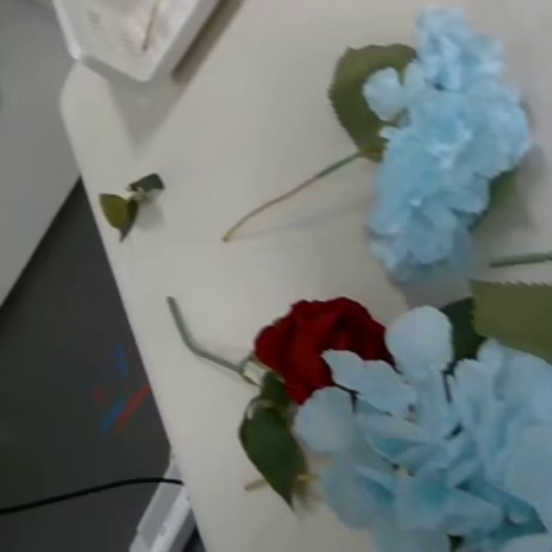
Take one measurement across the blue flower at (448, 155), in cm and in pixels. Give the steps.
Real size ≈ 16.9 cm
Opposite edges: (445, 8), (451, 266)
Apparent size = sqrt((451 - 445)^2 + (266 - 8)^2) = 258 px
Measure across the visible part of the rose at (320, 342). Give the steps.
Real size ≈ 7.1 cm
Opposite edges: (269, 367), (371, 318)
Apparent size = sqrt((371 - 269)^2 + (367 - 318)^2) = 113 px
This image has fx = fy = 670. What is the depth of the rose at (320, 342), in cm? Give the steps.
Depth = focal length * real size / apparent size = 670 * 7.1 / 113 = 42.1 cm
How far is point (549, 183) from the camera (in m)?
0.393
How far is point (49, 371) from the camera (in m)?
2.633
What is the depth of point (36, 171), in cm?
283.8
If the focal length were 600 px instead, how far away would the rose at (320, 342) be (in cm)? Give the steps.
Depth = focal length * real size / apparent size = 600 * 7.1 / 113 = 37.7 cm
